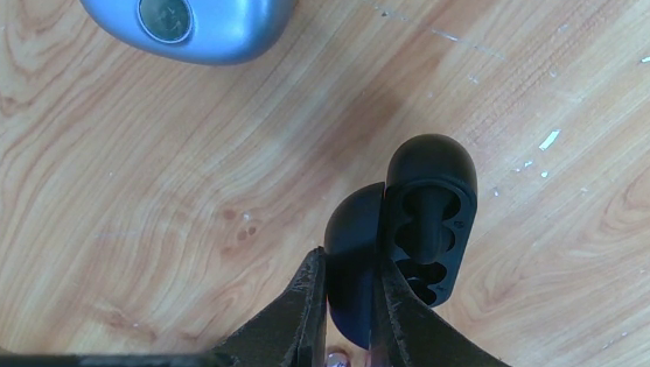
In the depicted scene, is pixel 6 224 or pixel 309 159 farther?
pixel 6 224

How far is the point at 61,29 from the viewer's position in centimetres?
18.2

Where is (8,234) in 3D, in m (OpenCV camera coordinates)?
(-0.141, 0.023, 0.233)

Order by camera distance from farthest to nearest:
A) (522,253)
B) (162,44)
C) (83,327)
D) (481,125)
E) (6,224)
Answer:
(83,327)
(6,224)
(522,253)
(481,125)
(162,44)

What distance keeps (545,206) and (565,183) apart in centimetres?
1.1

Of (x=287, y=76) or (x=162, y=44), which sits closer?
(x=162, y=44)

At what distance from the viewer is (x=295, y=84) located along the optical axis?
177 mm

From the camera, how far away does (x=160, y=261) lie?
0.742 ft

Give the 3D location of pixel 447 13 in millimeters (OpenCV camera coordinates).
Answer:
(39, -53, 158)

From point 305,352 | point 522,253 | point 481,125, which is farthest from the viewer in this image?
point 522,253

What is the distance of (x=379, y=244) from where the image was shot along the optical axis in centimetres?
13.3

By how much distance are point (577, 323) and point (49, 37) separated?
23.3 cm

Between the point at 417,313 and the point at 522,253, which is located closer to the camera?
the point at 417,313

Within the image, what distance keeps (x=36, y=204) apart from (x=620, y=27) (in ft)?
0.761

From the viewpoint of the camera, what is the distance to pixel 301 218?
20.3 cm

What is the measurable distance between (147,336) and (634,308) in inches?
8.77

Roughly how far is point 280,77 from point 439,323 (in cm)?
11.2

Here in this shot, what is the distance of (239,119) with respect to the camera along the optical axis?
0.614 feet

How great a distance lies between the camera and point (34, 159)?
0.211 m

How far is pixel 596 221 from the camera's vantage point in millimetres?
183

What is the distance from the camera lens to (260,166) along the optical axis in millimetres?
195

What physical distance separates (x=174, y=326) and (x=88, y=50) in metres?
0.131

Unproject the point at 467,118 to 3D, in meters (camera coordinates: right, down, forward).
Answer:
(0.049, -0.022, 0.173)
